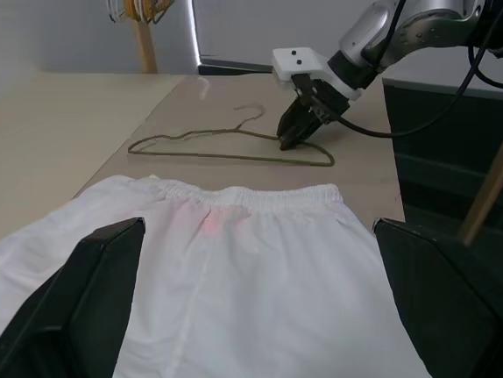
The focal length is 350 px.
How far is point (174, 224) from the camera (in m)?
0.35
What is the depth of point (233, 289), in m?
0.29
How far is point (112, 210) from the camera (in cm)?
37.1
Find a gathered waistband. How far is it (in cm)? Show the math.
Pixel: (315, 196)
Edges: (163, 192), (342, 199)
Apparent size = √((342 - 163)² + (199 - 192)²) = 179 px
True size ≈ 18.9 cm
Depth = focal length · true size / apparent size = 350 · 18.9 / 179 = 37.0 cm
